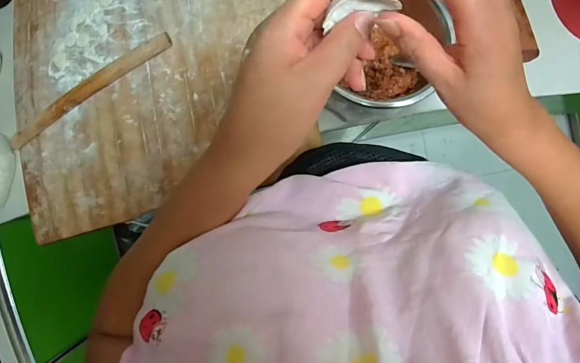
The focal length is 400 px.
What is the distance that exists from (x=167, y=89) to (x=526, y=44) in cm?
55.2

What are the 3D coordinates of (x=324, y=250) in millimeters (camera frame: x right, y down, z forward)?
(23, 46, 265)

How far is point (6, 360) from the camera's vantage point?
0.574 metres

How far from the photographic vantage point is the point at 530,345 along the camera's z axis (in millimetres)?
180

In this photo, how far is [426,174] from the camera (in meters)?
0.338

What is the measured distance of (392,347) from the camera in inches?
7.73

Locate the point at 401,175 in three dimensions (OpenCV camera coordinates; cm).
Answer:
(9.7, -0.7, 34.2)

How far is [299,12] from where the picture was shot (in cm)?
21.4

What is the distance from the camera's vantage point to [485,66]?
0.202 m

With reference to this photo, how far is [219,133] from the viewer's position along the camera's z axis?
24.5 cm

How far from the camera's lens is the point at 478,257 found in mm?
232

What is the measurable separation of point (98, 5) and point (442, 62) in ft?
1.867

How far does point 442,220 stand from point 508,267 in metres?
0.062

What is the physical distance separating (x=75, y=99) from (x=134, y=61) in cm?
10.9

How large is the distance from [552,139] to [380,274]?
160 mm

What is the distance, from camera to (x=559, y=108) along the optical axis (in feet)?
4.016

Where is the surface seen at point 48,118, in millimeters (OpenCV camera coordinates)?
(-373, -106, 539)
